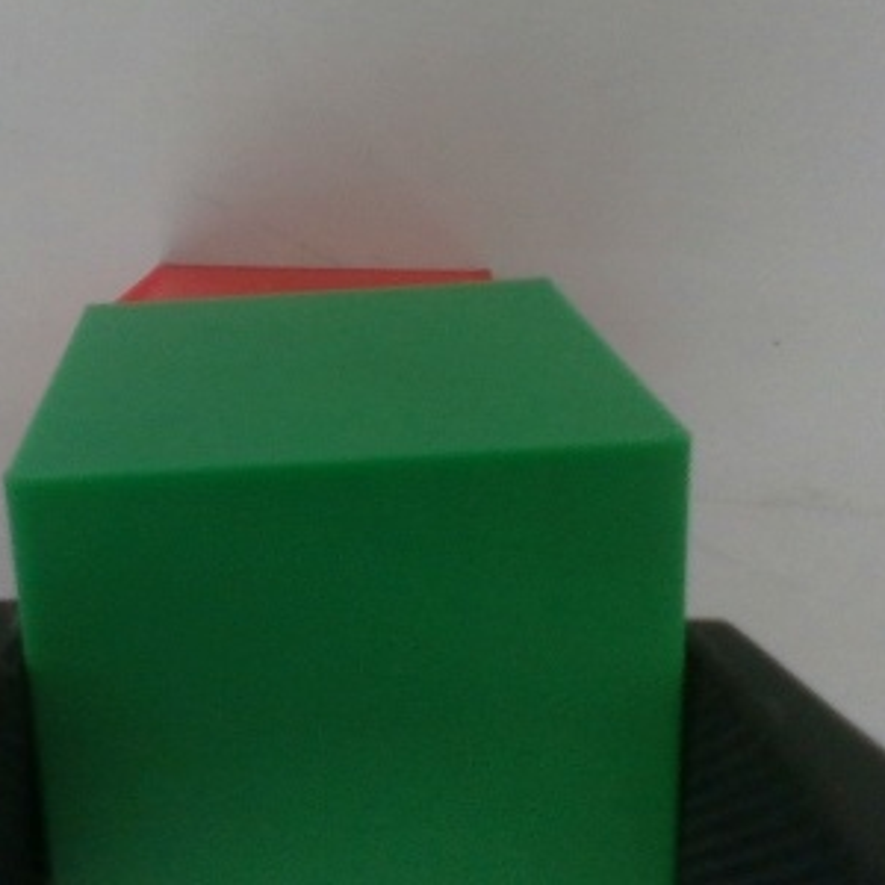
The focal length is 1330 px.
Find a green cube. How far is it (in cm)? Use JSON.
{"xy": [349, 485], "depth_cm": 9.8}
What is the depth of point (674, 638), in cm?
10.4
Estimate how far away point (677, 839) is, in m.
0.108
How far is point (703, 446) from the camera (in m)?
0.202
